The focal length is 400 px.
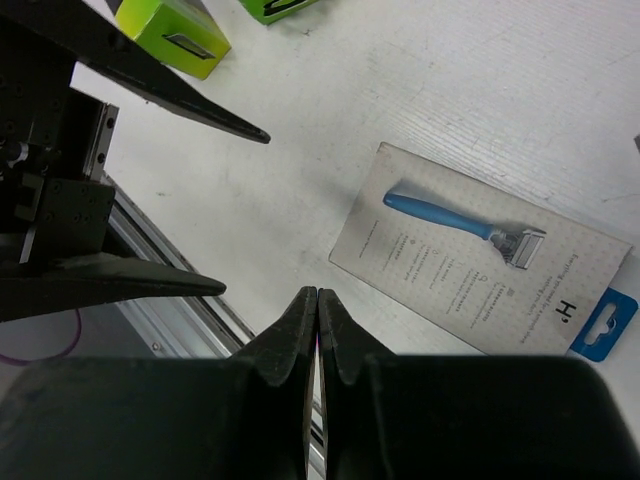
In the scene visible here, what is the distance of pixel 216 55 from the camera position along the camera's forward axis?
441 mm

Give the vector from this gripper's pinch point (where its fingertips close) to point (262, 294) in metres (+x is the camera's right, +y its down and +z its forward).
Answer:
(-0.056, 0.041, 0.272)

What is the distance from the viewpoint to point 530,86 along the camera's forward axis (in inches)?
11.96

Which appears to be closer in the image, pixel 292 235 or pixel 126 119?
pixel 292 235

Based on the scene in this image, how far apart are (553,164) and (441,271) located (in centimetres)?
11.7

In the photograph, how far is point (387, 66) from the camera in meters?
0.36

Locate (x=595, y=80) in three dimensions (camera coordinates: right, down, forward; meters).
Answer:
(0.202, -0.115, 0.284)

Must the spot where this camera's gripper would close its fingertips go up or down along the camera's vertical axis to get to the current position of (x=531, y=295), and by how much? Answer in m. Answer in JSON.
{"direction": "down", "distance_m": 0.021}

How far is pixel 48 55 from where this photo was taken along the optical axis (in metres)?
0.16

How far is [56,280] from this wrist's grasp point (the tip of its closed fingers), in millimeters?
109

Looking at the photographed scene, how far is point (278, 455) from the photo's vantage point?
0.197 feet

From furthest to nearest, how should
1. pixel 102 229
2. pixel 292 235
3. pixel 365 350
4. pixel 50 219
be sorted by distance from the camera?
pixel 292 235 → pixel 102 229 → pixel 50 219 → pixel 365 350

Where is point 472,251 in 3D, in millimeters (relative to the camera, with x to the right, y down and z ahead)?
(114, 10, 290)

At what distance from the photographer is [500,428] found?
30mm

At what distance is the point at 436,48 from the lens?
0.34 metres

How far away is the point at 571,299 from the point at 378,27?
281 mm

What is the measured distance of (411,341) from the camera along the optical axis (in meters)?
0.35

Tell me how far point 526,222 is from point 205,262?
336mm

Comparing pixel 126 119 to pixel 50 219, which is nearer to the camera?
pixel 50 219

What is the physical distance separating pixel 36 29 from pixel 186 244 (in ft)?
1.16

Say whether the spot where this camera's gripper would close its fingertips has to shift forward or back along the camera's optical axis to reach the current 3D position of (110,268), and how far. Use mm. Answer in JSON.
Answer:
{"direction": "forward", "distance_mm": 43}

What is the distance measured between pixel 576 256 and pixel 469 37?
0.20 metres

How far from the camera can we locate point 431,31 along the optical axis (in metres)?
0.34

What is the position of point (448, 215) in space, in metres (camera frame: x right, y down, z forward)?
(0.099, -0.017, 0.297)

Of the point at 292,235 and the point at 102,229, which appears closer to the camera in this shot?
the point at 102,229

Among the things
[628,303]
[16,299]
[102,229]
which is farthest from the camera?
[628,303]

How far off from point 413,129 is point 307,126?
109 mm
